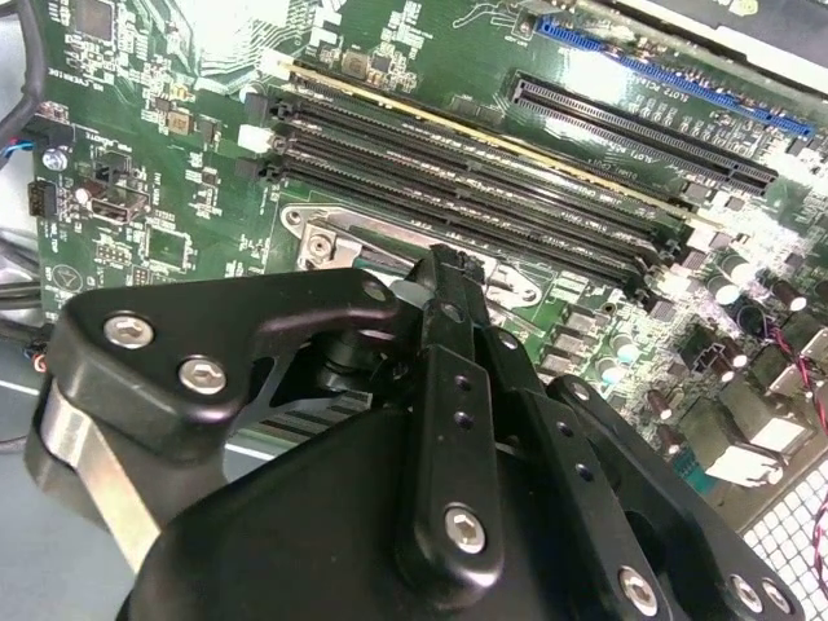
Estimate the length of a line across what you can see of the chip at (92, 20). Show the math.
Physical size: about 1.3 cm
Endpoints: (74, 20), (113, 20)
Size in pixels = 113 - 74 = 39 px
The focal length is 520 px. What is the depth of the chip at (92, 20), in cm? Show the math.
Depth = focal length * physical size / size in pixels = 520 * 1.3 / 39 = 17.3 cm
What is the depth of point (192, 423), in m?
0.06
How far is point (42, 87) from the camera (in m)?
0.16
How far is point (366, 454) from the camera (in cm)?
7.6
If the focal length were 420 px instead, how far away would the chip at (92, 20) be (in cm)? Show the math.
Depth = focal length * physical size / size in pixels = 420 * 1.3 / 39 = 14.0 cm
